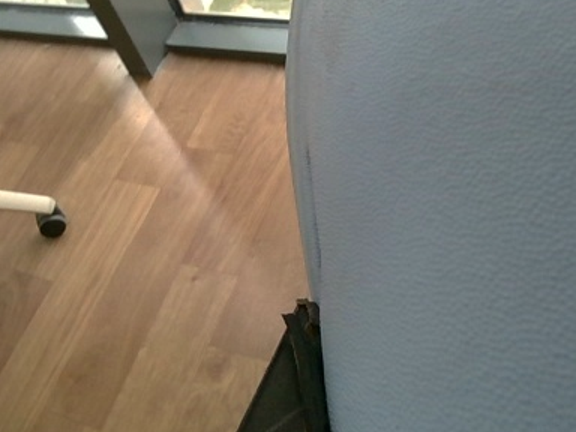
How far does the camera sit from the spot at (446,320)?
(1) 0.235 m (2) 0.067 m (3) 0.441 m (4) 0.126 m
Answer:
2
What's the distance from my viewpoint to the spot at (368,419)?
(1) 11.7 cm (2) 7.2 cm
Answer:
2
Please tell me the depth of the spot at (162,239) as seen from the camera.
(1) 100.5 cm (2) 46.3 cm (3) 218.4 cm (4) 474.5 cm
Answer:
1
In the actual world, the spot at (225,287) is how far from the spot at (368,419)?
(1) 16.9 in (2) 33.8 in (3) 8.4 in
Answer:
2
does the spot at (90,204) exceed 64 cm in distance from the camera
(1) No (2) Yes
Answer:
2
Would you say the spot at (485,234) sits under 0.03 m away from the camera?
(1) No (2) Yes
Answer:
1
